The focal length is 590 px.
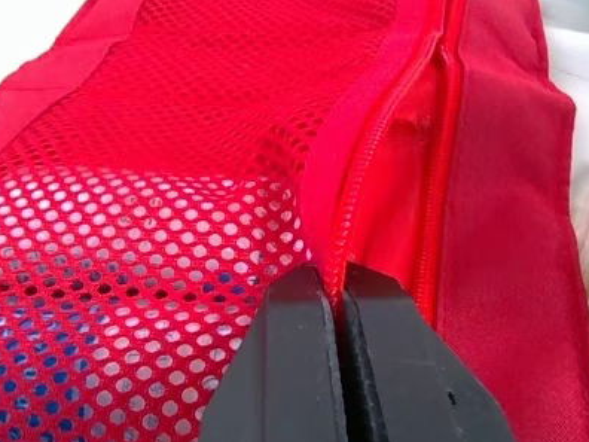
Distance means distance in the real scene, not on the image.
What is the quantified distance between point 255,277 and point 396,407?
5.8 centimetres

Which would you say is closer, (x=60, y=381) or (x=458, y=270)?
(x=60, y=381)

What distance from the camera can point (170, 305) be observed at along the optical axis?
11.3cm

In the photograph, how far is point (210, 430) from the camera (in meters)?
0.062

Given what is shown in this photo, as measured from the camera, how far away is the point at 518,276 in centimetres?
13.1

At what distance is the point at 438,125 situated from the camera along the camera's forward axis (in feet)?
0.499

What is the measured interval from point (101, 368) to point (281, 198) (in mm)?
51

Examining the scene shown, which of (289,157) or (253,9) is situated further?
(253,9)

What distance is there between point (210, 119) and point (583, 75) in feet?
0.431

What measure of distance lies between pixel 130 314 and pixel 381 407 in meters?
0.063

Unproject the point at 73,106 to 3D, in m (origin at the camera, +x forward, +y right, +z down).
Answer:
(0.176, -0.068, -0.035)

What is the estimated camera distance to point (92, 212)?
0.423 ft

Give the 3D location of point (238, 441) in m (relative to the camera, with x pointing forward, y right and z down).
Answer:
(0.060, -0.006, 0.023)

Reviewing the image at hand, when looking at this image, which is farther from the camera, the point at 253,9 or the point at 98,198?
the point at 253,9

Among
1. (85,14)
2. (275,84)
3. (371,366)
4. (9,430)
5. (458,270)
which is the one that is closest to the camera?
(371,366)

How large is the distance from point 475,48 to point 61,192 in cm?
12.9

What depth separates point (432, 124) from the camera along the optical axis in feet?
0.503

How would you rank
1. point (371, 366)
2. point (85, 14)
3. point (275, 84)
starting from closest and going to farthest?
1. point (371, 366)
2. point (275, 84)
3. point (85, 14)

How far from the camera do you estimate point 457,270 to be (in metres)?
0.130

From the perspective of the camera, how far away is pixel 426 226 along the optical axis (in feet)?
0.442

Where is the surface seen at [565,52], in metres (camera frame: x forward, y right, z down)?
(0.214, 0.098, -0.061)

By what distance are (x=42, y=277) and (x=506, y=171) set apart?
0.113 meters

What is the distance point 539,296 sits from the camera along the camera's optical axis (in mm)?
128
